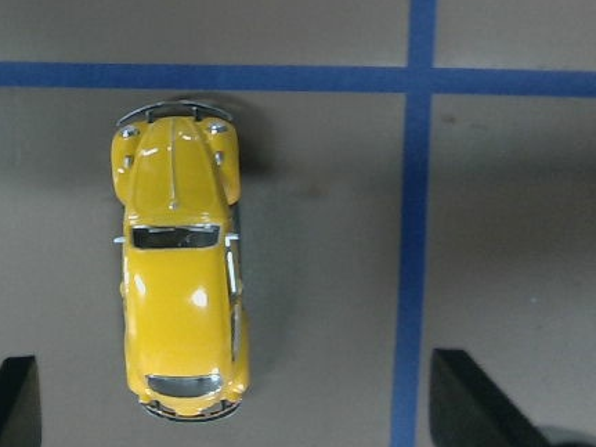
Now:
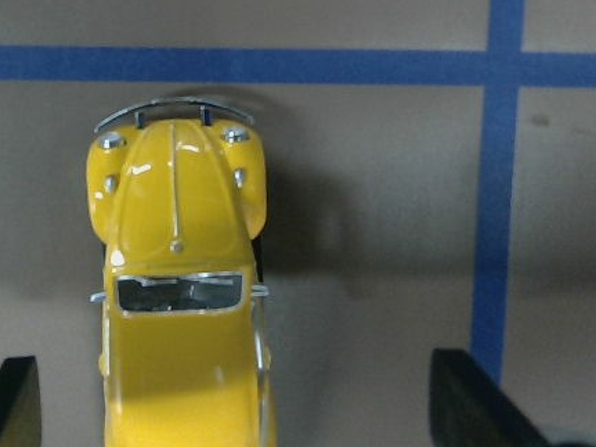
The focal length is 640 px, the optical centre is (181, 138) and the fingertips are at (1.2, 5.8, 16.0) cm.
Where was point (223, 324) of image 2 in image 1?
[205, 258]
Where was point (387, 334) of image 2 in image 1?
[335, 272]
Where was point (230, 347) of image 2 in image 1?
[211, 275]
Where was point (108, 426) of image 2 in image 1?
[126, 338]
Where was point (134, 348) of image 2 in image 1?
[145, 275]
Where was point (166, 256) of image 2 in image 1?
[166, 212]
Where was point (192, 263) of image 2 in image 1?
[185, 217]
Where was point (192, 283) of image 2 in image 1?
[185, 230]
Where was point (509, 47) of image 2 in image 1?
[424, 64]
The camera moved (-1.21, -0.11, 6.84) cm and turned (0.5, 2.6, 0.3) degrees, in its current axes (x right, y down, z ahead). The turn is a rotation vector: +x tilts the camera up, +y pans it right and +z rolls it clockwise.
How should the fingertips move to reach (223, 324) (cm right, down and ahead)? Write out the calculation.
Match in image 1: (205, 258)
Lens distortion: small
With the camera's turn undone = (205, 258) rotated by (-0.5, -2.6, -0.3) degrees = (177, 264)
Parallax in y = 264 - 324 = -60 px
Pixels from centre = 264 - 138 = 126 px
Depth = (focal length * move down - pixels from centre * move ahead) / parallax = (640 * (-0.11) - 126 * 6.84) / (-60) = (-70.4 - 861.84) / (-60) = -932.24 / (-60) = 15.5 cm
Right of the camera = (x - centre x) * depth / focal length = (223 - 181) * 15.5 / 640 = 1.0 cm
Down from the camera = (y - centre y) * depth / focal length = (324 - 138) * 15.5 / 640 = 4.5 cm
Offset = (right, down, depth) - fingertips = (1.0, 4.5, 15.5) - (1.2, 5.8, 16.0) = (-0.2, -1.3, -0.5) cm
Would closing now pinch that exact spot? maybe
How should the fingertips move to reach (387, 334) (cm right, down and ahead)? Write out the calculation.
Match in image 1: (335, 272)
Lens distortion: small
With the camera's turn undone = (335, 272) rotated by (-0.5, -2.6, -0.3) degrees = (306, 276)
Parallax in x = 306 - 387 = -81 px
Pixels from centre = 306 - 181 = 125 px
Depth = (focal length * move right - pixels from centre * move ahead) / parallax = (640 * (-1.21) - 125 * 6.84) / (-81) = (-774.4 - 855) / (-81) = -1629.4 / (-81) = 20.1 cm
Right of the camera = (x - centre x) * depth / focal length = (387 - 181) * 20.1 / 640 = 6.5 cm
Down from the camera = (y - centre y) * depth / focal length = (334 - 138) * 20.1 / 640 = 6.2 cm
Offset = (right, down, depth) - fingertips = (6.5, 6.2, 20.1) - (1.2, 5.8, 16.0) = (5.3, 0.4, 4.1) cm
Would closing now pinch that exact spot? no
